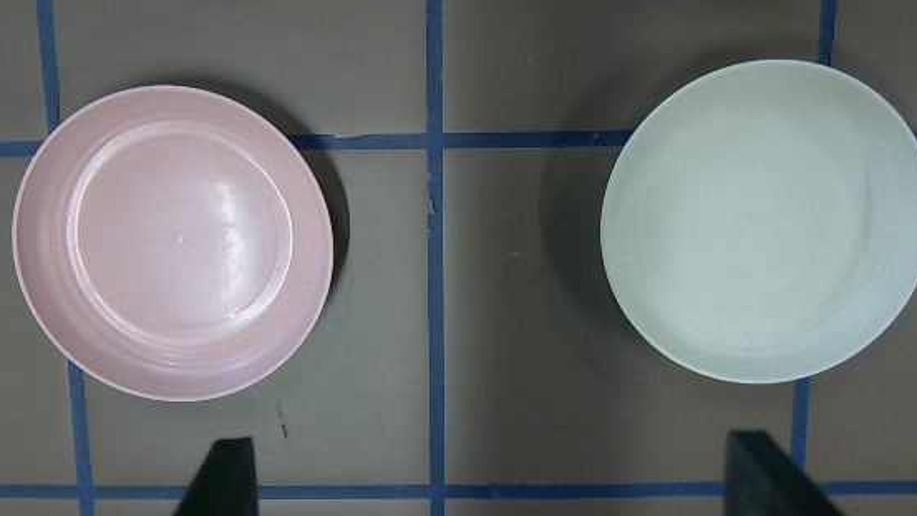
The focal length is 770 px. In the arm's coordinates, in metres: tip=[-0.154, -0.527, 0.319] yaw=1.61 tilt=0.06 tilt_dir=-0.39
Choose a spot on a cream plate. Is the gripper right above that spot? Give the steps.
Cream plate: at (770, 204)
Going straight down, the gripper lands at: (458, 181)
Offset right in the image ≈ 0.197 m
Offset up in the image ≈ -0.015 m
Image right, in the arm's axes = (cos(yaw), sin(yaw)) = (cos(1.61), sin(1.61)) = (-0.039, 0.999)
Image up, in the arm's axes = (-sin(yaw), cos(yaw)) = (-0.999, -0.039)
Move = offset right × image right + offset up × image up = 0.197 × (-0.039, 0.999) + (-0.015) × (-0.999, -0.039) = (0.007, 0.197) m
Target = tip + move = (-0.154, -0.527) + (0.007, 0.197) = (-0.147, -0.330) m
Length of the move = √(0.007² + 0.197²) = 0.197 m
Lined up (within 0.02 m)? 0.197 ≥ 0.02, so no
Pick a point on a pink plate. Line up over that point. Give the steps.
Pink plate: at (173, 234)
Going straight down, the gripper lands at: (458, 181)
Offset right in the image ≈ -0.184 m
Offset up in the image ≈ -0.033 m
Image right, in the arm's axes = (cos(yaw), sin(yaw)) = (cos(1.61), sin(1.61)) = (-0.039, 0.999)
Image up, in the arm's axes = (-sin(yaw), cos(yaw)) = (-0.999, -0.039)
Move = offset right × image right + offset up × image up = -0.184 × (-0.039, 0.999) + (-0.033) × (-0.999, -0.039) = (0.040, -0.183) m
Target = tip + move = (-0.154, -0.527) + (0.040, -0.183) = (-0.114, -0.710) m
Length of the move = √(0.040² + (-0.183)²) = 0.187 m
Already lined up (within 0.02 m)? 0.187 ≥ 0.02, so no
